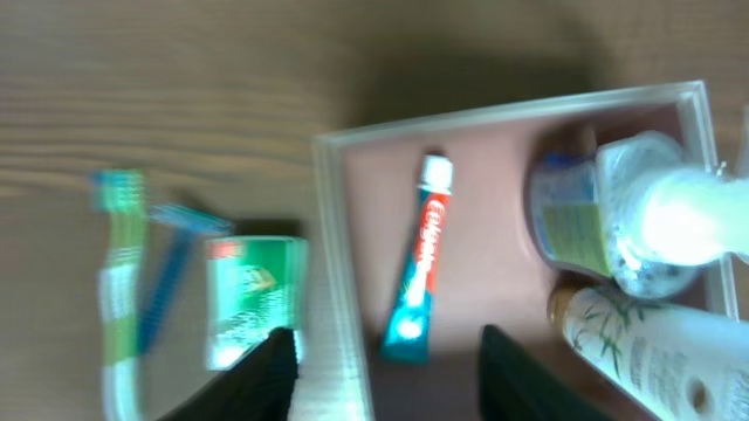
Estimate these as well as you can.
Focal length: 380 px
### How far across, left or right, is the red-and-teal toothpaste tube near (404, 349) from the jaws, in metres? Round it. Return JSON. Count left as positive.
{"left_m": -0.02}

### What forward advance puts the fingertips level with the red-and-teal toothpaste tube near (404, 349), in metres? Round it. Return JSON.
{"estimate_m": 0.13}

